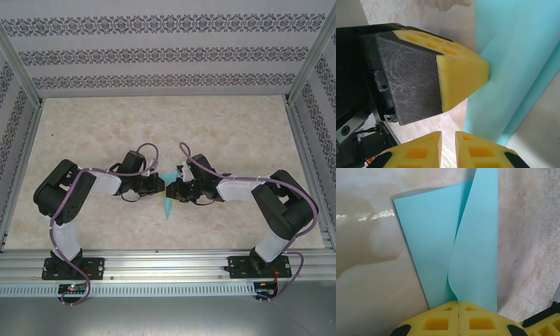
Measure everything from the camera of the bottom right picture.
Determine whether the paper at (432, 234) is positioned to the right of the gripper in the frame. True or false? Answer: false
